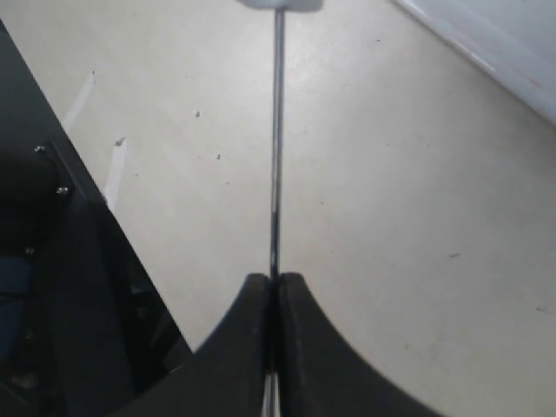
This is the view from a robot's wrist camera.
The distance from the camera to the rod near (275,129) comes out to 11.4 in.
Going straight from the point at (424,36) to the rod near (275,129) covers 4.2 in.
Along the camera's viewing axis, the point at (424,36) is 9.3 in out.
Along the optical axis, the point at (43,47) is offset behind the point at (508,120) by 14.4 in.
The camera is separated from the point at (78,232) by 16.6 in.
